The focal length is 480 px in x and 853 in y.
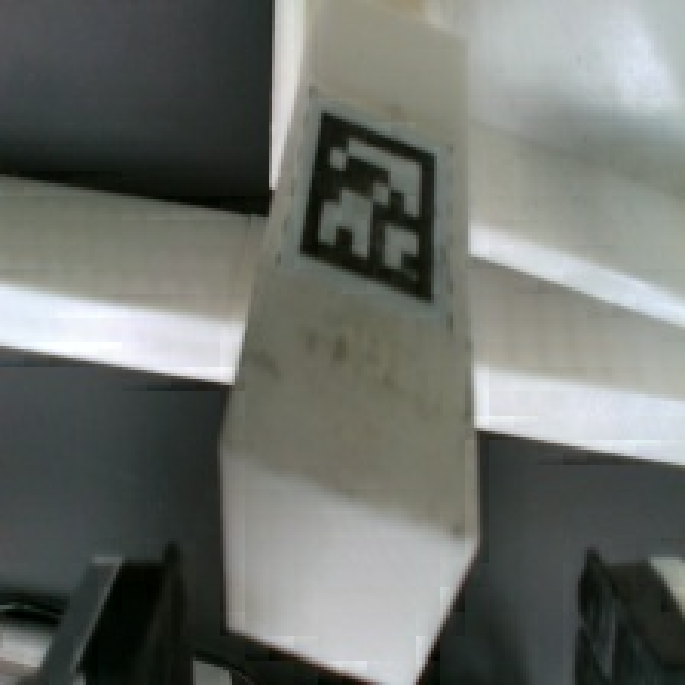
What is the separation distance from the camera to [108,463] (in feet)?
0.90

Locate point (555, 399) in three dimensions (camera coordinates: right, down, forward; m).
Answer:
(0.068, 0.011, 0.158)

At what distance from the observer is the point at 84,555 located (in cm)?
33.7

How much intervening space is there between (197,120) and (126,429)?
5.34 inches

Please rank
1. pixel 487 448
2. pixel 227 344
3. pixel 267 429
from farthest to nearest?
pixel 487 448
pixel 227 344
pixel 267 429

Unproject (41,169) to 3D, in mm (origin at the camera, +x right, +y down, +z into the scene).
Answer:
(-110, -34, 173)

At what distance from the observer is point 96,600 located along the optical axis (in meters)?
0.07

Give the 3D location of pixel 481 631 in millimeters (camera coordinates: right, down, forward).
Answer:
(90, 111, 324)

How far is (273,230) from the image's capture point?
0.07 m

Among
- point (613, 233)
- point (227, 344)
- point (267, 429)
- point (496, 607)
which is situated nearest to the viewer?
point (267, 429)

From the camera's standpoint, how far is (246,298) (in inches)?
6.28

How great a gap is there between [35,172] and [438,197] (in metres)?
0.16

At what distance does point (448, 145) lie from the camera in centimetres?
7.9

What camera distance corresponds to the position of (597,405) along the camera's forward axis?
6.18 inches

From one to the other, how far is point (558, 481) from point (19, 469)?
0.988ft

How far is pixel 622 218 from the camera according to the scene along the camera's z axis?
13.2cm

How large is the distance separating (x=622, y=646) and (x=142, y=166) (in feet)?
0.52

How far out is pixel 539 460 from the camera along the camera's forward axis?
0.23 m

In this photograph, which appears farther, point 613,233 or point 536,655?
point 536,655

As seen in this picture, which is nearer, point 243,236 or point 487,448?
point 243,236

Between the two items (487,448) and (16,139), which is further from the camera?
(487,448)

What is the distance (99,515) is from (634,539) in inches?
12.19

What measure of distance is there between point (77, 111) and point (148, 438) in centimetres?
12.1
